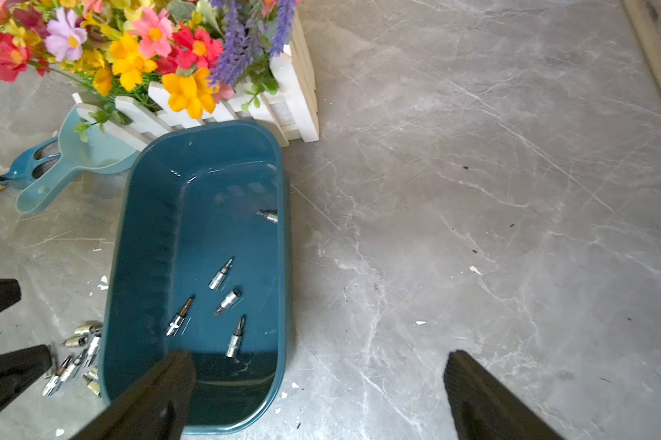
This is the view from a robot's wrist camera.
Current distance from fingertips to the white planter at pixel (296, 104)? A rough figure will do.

About 22 centimeters from the white planter at pixel (296, 104).

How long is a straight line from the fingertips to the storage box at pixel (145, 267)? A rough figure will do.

Estimated at 26 centimeters.

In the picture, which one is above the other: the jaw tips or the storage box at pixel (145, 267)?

The storage box at pixel (145, 267) appears above the jaw tips in the picture.

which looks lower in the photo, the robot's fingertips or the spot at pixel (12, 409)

The spot at pixel (12, 409) is lower in the photo.

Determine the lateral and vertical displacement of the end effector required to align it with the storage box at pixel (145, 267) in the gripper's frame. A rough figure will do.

The in-plane displacement from the gripper axis to the storage box at pixel (145, 267) amounts to 18 centimeters left and 9 centimeters down.

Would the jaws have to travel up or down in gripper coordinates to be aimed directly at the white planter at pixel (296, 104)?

In gripper coordinates, the vertical direction toward the white planter at pixel (296, 104) is up.

